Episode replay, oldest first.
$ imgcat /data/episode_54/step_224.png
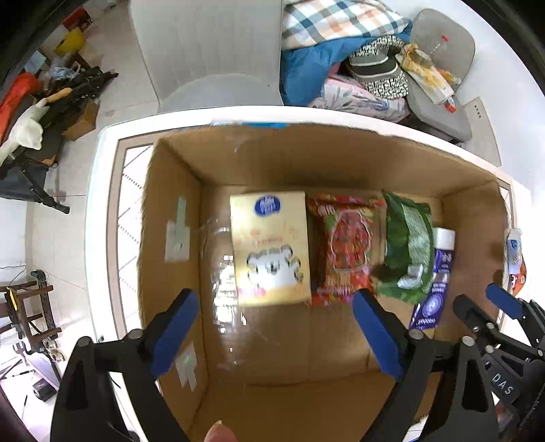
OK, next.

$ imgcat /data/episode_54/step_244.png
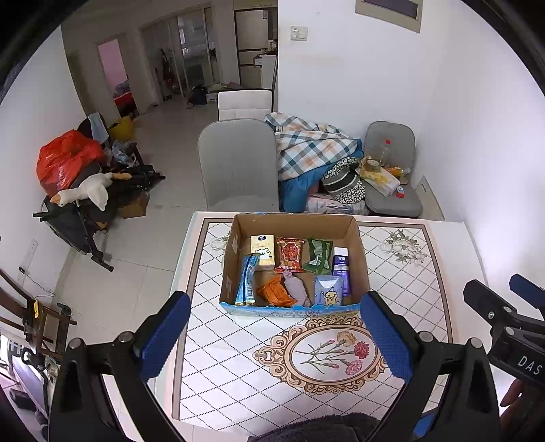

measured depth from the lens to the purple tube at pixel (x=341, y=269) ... 54 cm
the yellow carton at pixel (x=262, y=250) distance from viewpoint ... 55 cm
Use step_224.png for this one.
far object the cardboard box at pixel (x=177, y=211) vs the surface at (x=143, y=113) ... the surface at (x=143, y=113)
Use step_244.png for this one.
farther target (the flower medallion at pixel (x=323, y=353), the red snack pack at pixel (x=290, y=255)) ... the red snack pack
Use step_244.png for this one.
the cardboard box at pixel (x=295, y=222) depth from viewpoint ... 57 cm
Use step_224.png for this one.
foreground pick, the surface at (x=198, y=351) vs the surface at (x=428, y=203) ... the surface at (x=198, y=351)
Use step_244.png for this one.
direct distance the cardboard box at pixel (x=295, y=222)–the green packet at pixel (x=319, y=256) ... 11 cm
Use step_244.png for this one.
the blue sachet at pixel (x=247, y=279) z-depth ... 45 cm
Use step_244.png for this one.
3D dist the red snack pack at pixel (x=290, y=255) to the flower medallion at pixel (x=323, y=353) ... 28 cm
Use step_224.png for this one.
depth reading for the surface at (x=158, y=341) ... 7 cm
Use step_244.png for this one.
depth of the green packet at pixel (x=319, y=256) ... 53 cm
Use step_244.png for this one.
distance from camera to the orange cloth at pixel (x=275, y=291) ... 48 cm
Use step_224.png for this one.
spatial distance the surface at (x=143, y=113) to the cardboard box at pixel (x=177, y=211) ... 125 cm
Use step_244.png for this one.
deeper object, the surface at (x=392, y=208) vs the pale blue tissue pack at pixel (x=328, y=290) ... the surface at (x=392, y=208)
